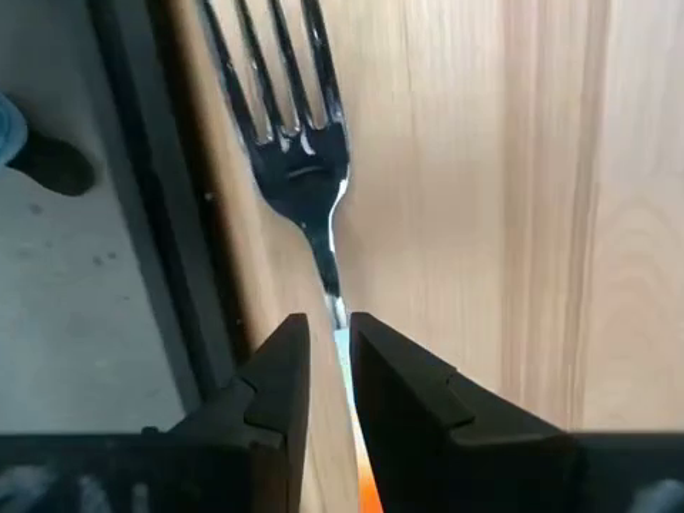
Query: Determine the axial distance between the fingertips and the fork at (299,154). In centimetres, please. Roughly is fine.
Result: 3 cm.
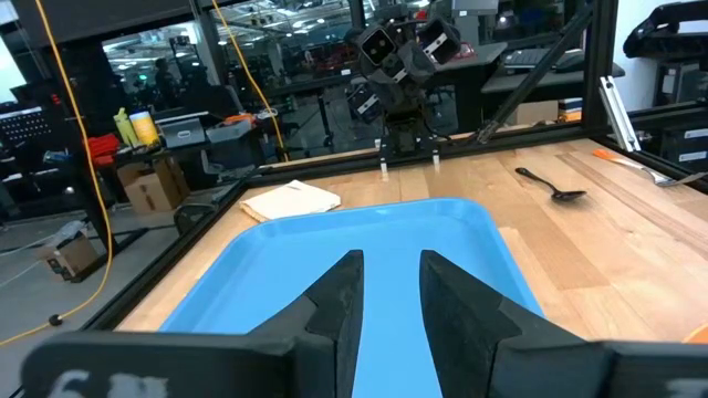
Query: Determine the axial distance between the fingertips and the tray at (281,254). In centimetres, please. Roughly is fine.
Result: 35 cm.
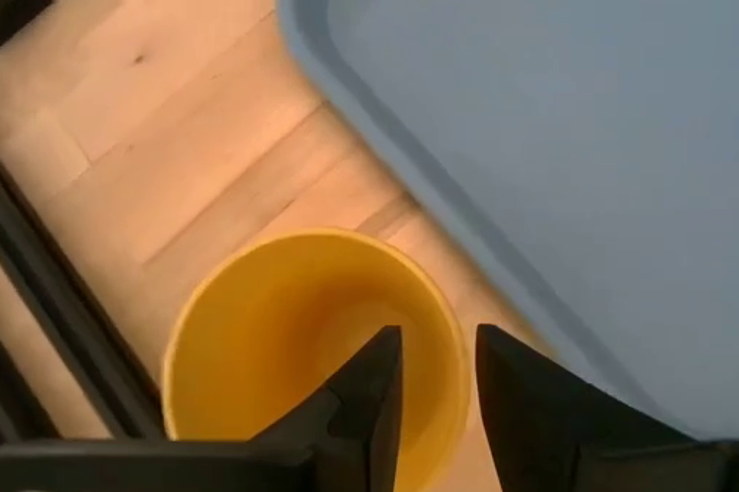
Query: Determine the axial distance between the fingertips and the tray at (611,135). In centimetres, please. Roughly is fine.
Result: 14 cm.
